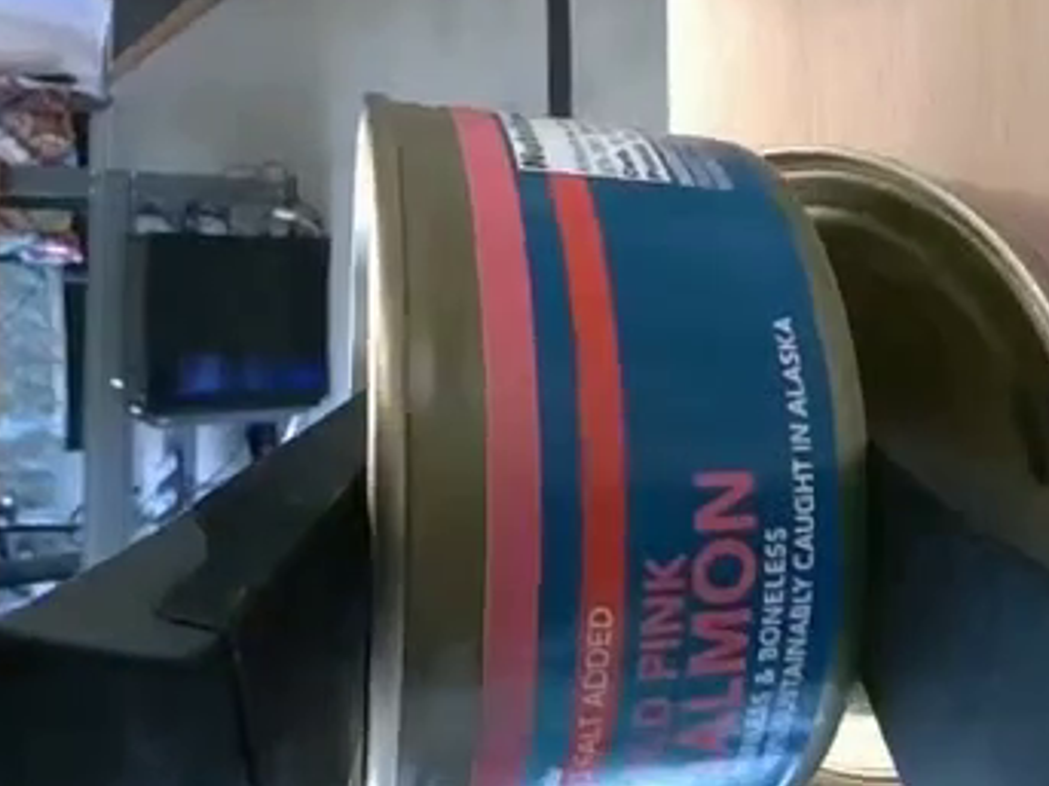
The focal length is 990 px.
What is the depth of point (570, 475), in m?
0.080
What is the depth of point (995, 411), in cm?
11.0
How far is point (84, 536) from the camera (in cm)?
284.5
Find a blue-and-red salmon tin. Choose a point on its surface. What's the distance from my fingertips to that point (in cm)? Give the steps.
Where the fingertips would meet: pixel (618, 435), depth: about 11.0 cm
Blue-and-red salmon tin: pixel (604, 347), depth: about 8.4 cm
Ahead = object depth - fingertip depth = 8.4 - 11.0 = -2.6 cm
Right of the fingertips: about -0.4 cm
Down from the fingertips: about -1.2 cm
Straight-line distance = sqrt(ahead^2 + right^2 + down^2) = sqrt((-2.6)^2 + (-0.4)^2 + (-1.2)^2) = 2.9 cm
